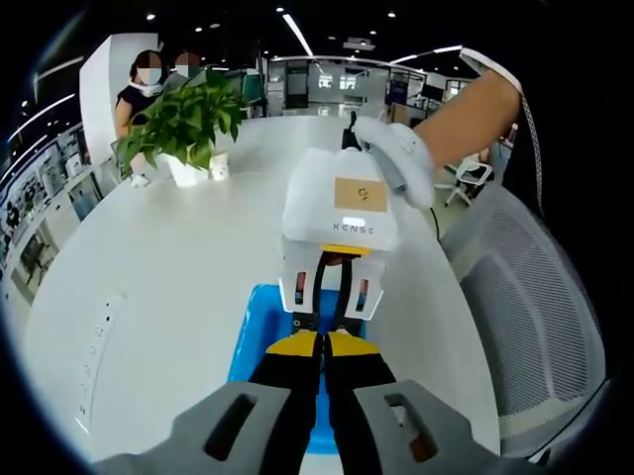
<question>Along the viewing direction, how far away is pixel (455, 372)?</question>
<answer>177 millimetres, roughly.</answer>
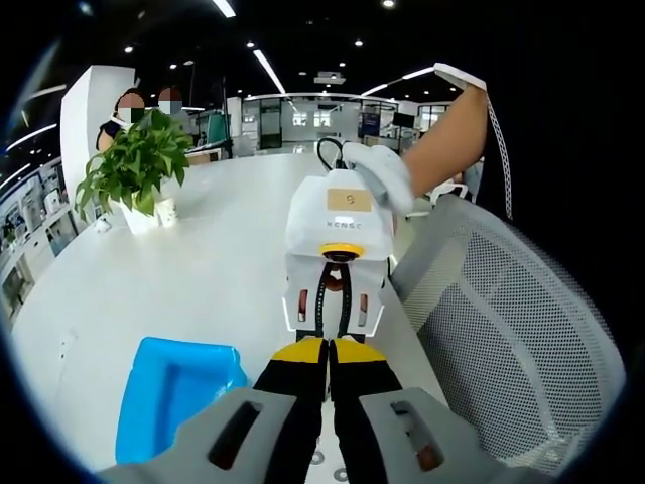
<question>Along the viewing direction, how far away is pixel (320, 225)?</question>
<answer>134 millimetres, roughly.</answer>
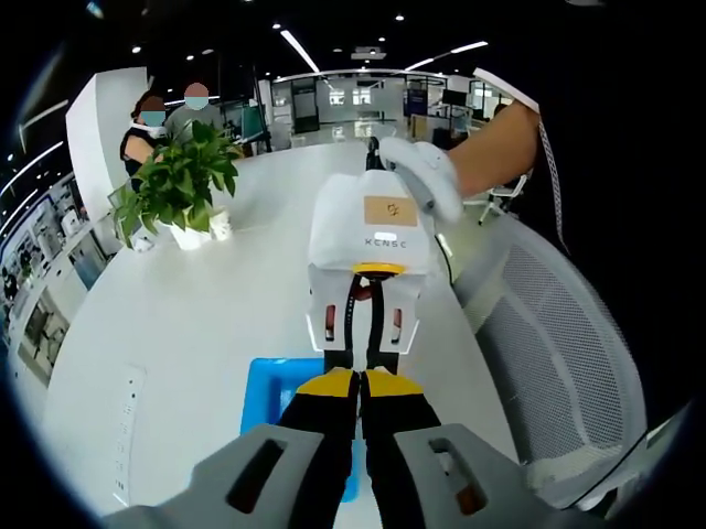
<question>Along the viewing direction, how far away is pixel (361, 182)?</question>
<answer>120 millimetres, roughly.</answer>
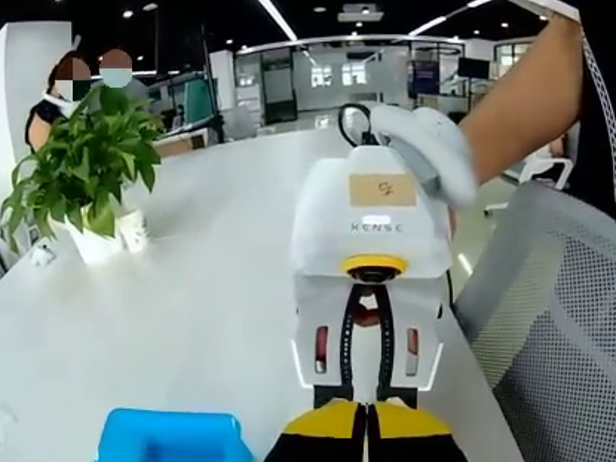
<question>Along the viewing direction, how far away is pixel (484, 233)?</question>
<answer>1790 millimetres, roughly.</answer>
